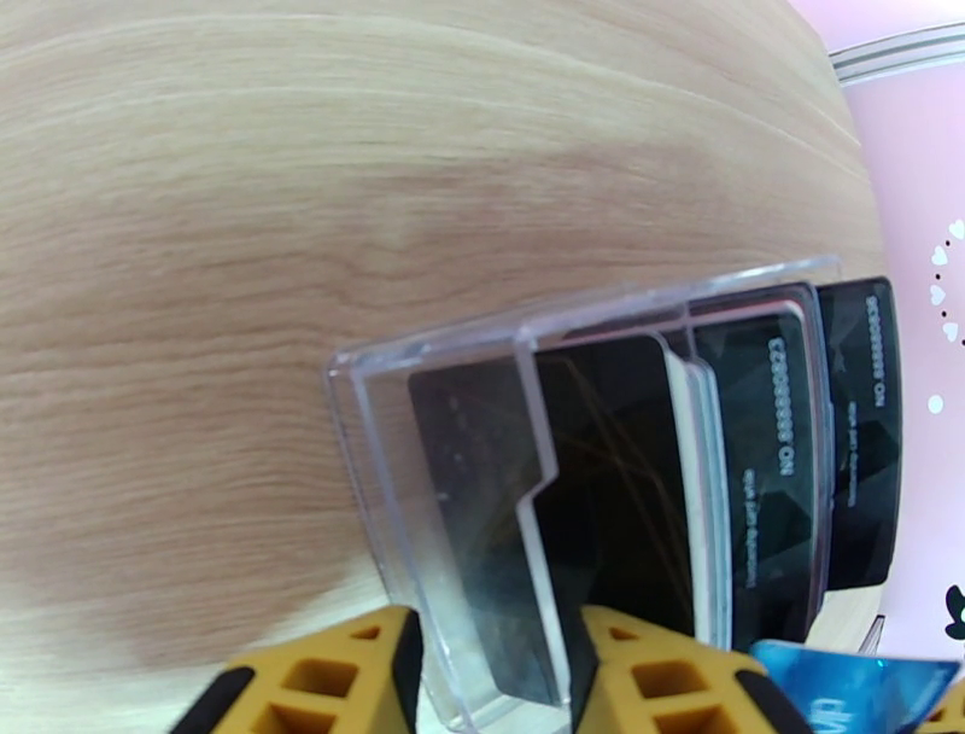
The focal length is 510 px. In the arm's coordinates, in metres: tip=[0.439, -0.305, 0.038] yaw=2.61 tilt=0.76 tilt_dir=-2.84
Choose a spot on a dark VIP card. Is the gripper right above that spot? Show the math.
Dark VIP card: pixel (859, 307)
Spot straight below the gripper: (438, 588)
Error right in the picture ≈ 0.075 m
Error up in the picture ≈ 0.065 m
Picture right, in the arm's axes = (cos(yaw), sin(yaw)) = (cos(2.61), sin(2.61)) = (-0.862, 0.507)
Picture up, in the arm's axes = (-sin(yaw), cos(yaw)) = (-0.507, -0.862)
Move = error right × picture right + error up × picture up = 0.075 × (-0.862, 0.507) + 0.065 × (-0.507, -0.862) = (-0.098, -0.018) m
Target = tip + move = (0.439, -0.305) + (-0.098, -0.018) = (0.341, -0.323) m
Distance to move = √((-0.098)² + (-0.018)²) = 0.100 m
Lined up (within 0.02 m)? 0.100 ≥ 0.02, so no
